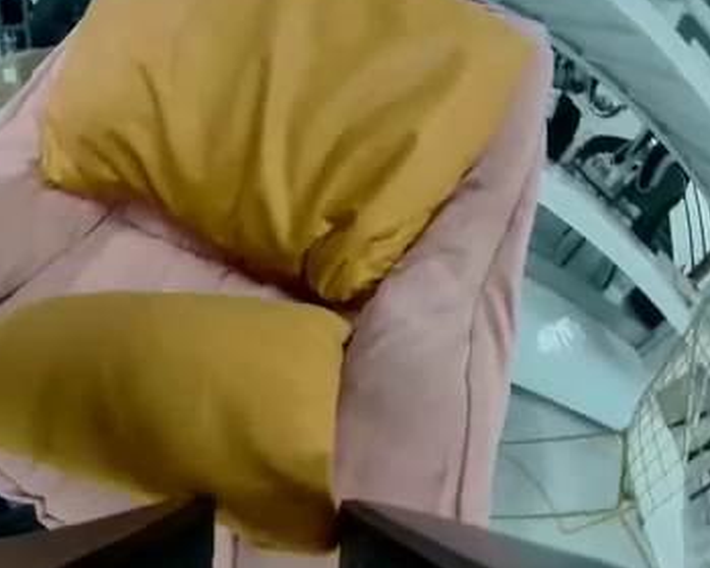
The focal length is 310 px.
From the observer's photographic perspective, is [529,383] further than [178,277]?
Yes

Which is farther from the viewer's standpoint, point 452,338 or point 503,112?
point 503,112

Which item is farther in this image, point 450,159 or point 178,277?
point 178,277

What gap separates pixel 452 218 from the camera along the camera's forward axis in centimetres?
29.5

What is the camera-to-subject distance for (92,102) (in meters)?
0.234

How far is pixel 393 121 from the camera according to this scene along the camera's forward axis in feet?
0.870

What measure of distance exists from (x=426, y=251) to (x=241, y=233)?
18.9 cm

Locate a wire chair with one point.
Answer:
(670,434)

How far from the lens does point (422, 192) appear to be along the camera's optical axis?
290 mm

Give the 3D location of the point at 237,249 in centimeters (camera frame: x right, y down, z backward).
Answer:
(-13.6, -4.5, -34.5)

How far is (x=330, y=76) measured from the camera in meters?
0.257

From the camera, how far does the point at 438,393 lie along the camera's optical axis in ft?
0.583

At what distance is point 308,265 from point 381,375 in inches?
6.65

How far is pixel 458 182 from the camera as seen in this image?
31.9 centimetres

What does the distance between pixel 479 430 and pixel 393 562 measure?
122mm

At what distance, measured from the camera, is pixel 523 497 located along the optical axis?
87.7 centimetres

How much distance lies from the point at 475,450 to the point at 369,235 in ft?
0.638

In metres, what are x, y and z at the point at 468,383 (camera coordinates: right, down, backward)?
(0.074, 0.060, -0.189)

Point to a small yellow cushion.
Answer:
(139, 393)

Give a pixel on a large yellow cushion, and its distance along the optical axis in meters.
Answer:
(283, 104), 0.261 meters
